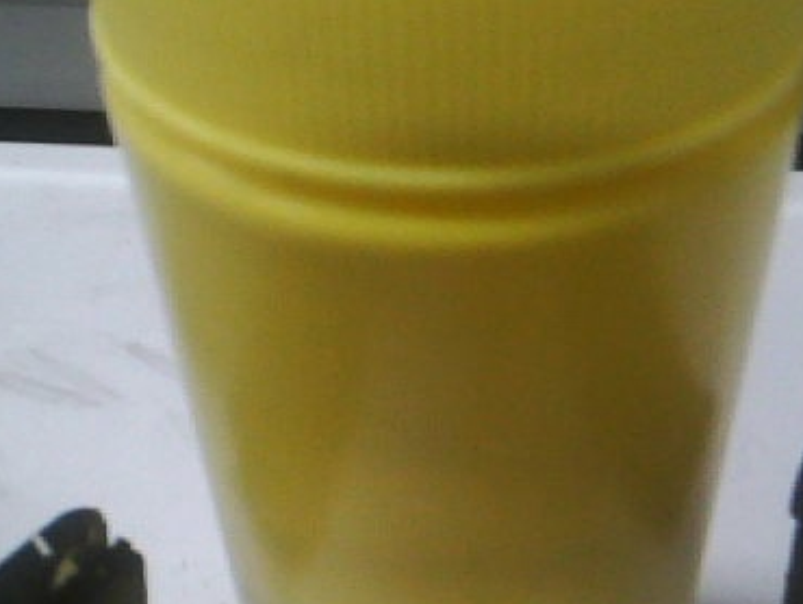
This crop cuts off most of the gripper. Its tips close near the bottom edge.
> As the gripper's camera sees it, which way, up or down, to aim at the bottle located at (454, 335)?
[A] down
[B] up
B
